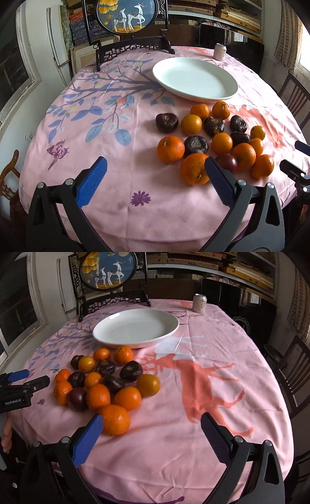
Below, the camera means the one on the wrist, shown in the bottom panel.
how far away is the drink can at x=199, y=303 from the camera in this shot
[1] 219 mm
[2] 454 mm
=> [2]
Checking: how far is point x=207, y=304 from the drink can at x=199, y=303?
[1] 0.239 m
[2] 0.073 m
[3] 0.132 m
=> [1]
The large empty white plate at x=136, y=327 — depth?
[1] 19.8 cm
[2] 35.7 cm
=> [2]
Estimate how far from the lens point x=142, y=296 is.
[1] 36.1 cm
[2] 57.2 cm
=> [2]
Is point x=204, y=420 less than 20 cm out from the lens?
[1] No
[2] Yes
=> [2]
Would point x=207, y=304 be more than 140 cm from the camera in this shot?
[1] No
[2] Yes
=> [1]
